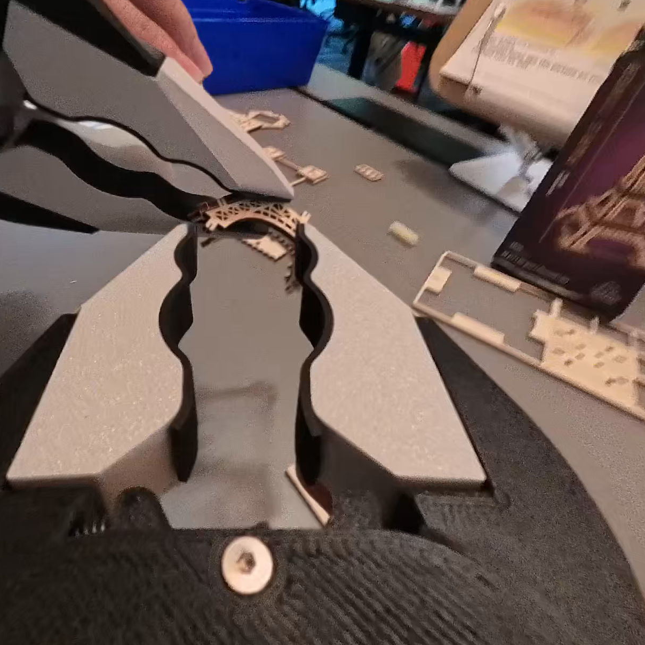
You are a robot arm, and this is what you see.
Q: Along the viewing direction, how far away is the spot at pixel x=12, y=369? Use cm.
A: 7.2 centimetres
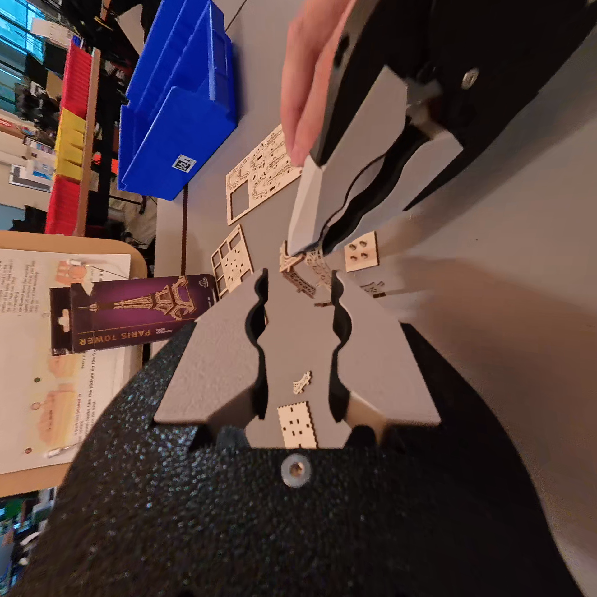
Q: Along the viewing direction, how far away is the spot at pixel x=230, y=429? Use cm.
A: 6.0 centimetres
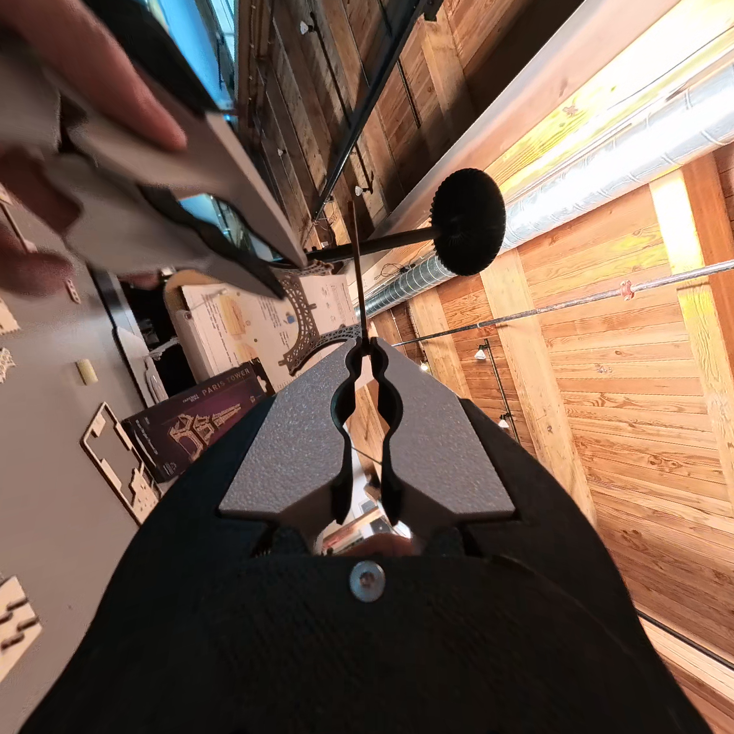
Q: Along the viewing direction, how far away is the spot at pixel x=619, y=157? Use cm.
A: 135.7 centimetres
